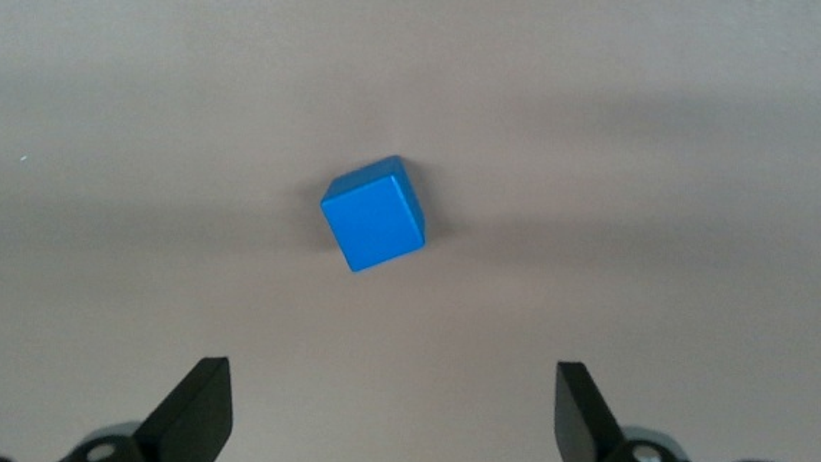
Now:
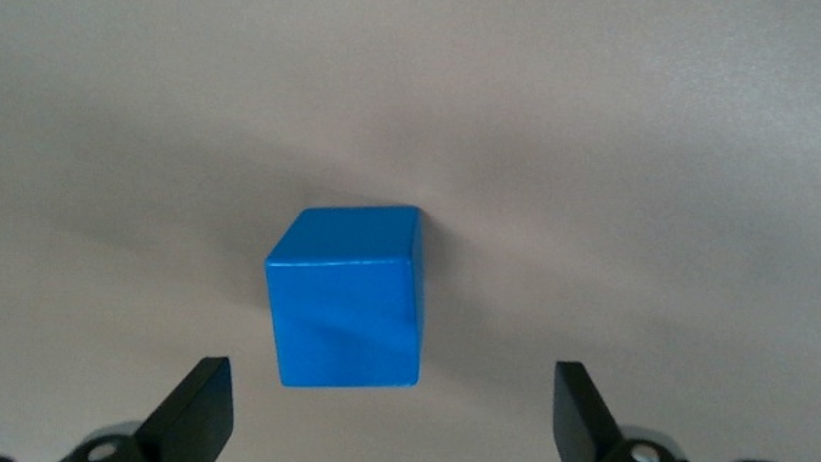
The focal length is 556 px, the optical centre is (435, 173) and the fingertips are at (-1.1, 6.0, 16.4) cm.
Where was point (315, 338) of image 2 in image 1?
[363, 238]
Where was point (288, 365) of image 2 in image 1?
[352, 258]
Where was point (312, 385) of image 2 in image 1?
[368, 266]
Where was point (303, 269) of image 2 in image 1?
[344, 199]
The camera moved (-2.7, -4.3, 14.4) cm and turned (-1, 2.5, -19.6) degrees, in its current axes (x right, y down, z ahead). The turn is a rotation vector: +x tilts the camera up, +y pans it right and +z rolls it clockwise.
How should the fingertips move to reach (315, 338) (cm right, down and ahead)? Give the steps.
Match in image 1: (363, 238)
Lens distortion: small
Without the rotation = (363, 238) rotated by (1, -2.5, 19.6) degrees = (323, 197)
Shift in y = 197 - 338 = -141 px
Pixels from centre = 197 - 173 = 24 px
Depth = (focal length × move down - pixels from centre × move ahead) / shift = (556 × (-4.3) - 24 × 14.4) / (-141) = (-2390.8 - 345.6) / (-141) = -2736.4 / (-141) = 19.4 cm
Right of the camera = (x - centre x) × depth / focal length = (315 - 435) × 19.4 / 556 = -4.2 cm
Down from the camera = (y - centre y) × depth / focal length = (338 - 173) × 19.4 / 556 = 5.8 cm
Offset = (right, down, depth) - fingertips = (-4.2, 5.8, 19.4) - (-1.1, 6.0, 16.4) = (-3.1, -0.2, 3.0) cm
Would closing now pinch that exact spot? no
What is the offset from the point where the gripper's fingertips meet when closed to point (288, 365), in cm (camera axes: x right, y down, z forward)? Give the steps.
Match in image 1: (352, 258)
Lens distortion: small
Without the rotation = (352, 258) rotated by (1, -2.5, 19.6) degrees = (305, 212)
Shift in y = 212 - 365 = -153 px
Pixels from centre = 212 - 173 = 39 px
Depth = (focal length × move down - pixels from centre × move ahead) / shift = (556 × (-4.3) - 39 × 14.4) / (-153) = (-2390.8 - 561.6) / (-153) = -2952.4 / (-153) = 19.3 cm
Right of the camera = (x - centre x) × depth / focal length = (288 - 435) × 19.3 / 556 = -5.1 cm
Down from the camera = (y - centre y) × depth / focal length = (365 - 173) × 19.3 / 556 = 6.7 cm
Offset = (right, down, depth) - fingertips = (-5.1, 6.7, 19.3) - (-1.1, 6.0, 16.4) = (-4.0, 0.7, 2.9) cm
Would closing now pinch that exact spot? no
